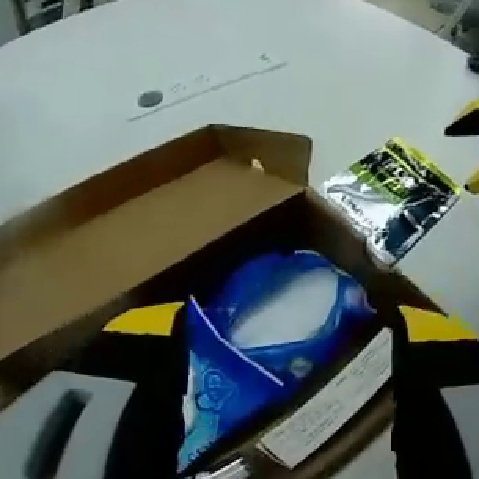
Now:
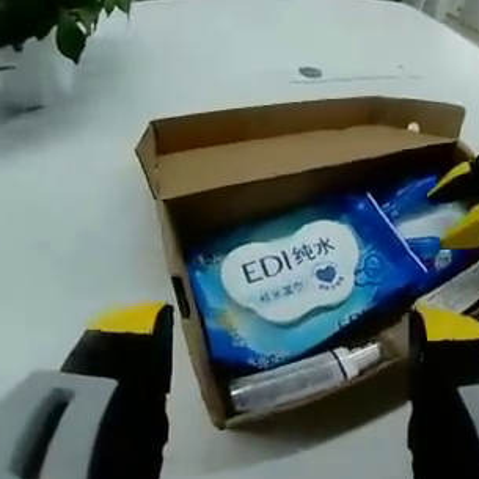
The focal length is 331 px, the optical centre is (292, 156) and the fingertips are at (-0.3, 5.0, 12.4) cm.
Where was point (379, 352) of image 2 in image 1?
[247, 470]
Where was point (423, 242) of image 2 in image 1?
[263, 353]
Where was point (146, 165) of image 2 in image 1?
out of view
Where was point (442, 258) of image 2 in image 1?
[297, 367]
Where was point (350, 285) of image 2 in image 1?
[193, 411]
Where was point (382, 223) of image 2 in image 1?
[212, 337]
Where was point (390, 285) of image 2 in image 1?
[237, 407]
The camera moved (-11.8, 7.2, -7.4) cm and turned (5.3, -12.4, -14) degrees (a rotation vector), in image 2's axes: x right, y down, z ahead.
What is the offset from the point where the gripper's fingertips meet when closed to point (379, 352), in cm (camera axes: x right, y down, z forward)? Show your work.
Match in image 1: (247, 470)
Lens distortion: too large to triangulate
Depth by eye ≈ 21.3 cm
Right of the camera ≈ 6.5 cm
Down from the camera ≈ 14.8 cm
From the fingertips = (right, down, depth) − fingertips = (6.5, 14.8, 21.3) − (-0.3, 5.0, 12.4) = (6.8, 9.8, 8.9) cm
Between the fingers? no
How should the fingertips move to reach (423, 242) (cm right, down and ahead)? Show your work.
Match in image 1: (263, 353)
Lens distortion: too large to triangulate
Depth by eye ≈ 25.7 cm
Right of the camera ≈ 11.0 cm
Down from the camera ≈ 7.2 cm
From the fingertips = (right, down, depth) − fingertips = (11.0, 7.2, 25.7) − (-0.3, 5.0, 12.4) = (11.3, 2.2, 13.3) cm
Between the fingers? no
